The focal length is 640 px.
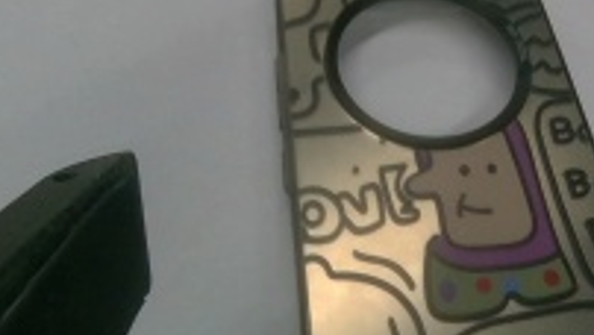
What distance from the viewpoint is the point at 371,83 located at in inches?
7.20

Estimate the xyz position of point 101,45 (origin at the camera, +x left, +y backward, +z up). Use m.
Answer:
(0.056, -0.192, 0.036)

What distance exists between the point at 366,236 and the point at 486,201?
3.1 centimetres

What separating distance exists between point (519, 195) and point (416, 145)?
0.028 meters

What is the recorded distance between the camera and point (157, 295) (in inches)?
6.15

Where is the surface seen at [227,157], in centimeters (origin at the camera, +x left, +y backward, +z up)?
(1.8, -17.3, 0.3)

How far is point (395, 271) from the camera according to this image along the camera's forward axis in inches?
5.62

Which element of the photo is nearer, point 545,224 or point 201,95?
point 545,224

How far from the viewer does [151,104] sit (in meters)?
0.182

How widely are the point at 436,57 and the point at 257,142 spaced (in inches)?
2.35

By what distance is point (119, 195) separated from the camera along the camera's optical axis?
0.090 meters

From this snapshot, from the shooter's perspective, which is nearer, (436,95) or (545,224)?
(545,224)

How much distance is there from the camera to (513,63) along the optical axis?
185 millimetres

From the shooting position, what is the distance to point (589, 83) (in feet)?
0.593

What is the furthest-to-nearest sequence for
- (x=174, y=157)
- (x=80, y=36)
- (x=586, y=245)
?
(x=80, y=36), (x=174, y=157), (x=586, y=245)

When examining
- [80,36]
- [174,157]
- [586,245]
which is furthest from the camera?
[80,36]

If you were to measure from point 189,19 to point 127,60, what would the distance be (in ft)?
0.073

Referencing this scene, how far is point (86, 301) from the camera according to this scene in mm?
81

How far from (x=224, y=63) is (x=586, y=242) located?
110 mm

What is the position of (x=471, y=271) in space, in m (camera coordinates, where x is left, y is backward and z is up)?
(-0.040, -0.142, -0.024)

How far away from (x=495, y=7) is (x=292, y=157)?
7.8 centimetres

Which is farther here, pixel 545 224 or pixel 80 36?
pixel 80 36

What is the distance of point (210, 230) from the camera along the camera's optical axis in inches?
6.43
